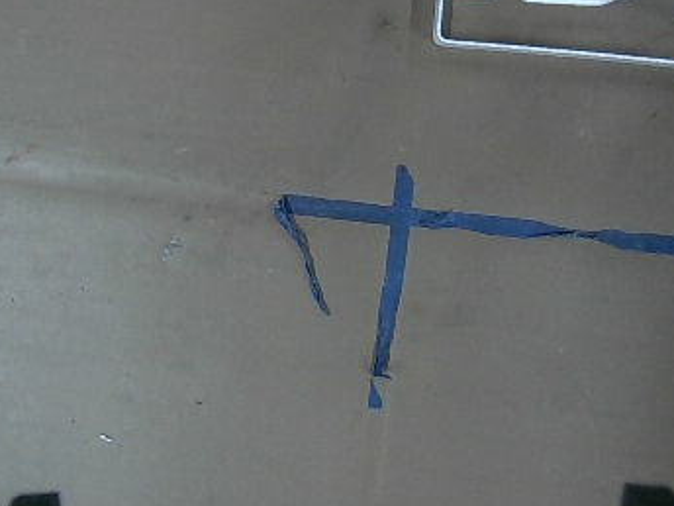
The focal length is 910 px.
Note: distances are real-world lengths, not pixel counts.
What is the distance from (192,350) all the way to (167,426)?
43 mm

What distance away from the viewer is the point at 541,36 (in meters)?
0.474

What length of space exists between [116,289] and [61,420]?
7.6cm

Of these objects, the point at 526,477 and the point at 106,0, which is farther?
the point at 526,477

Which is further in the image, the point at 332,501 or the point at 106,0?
the point at 332,501

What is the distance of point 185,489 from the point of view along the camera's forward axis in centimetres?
48.9

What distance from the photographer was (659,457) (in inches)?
19.69

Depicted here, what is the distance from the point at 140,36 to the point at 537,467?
307 millimetres

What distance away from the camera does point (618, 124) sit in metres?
0.481

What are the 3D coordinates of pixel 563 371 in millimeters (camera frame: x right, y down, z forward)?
(118, 61, 493)

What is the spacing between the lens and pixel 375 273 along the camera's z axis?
48.3 centimetres

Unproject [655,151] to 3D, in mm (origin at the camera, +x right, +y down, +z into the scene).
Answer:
(165, -53, 484)

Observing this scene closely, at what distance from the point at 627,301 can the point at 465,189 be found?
10.3 centimetres

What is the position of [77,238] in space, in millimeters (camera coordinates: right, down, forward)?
(-137, -7, 472)

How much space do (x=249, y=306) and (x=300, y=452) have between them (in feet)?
0.266

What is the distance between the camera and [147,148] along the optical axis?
1.540 ft

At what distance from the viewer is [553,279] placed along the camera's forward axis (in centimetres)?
48.8

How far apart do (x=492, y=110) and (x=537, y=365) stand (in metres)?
0.135

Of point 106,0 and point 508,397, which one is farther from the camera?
point 508,397

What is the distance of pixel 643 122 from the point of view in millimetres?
482

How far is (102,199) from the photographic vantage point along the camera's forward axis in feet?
1.545
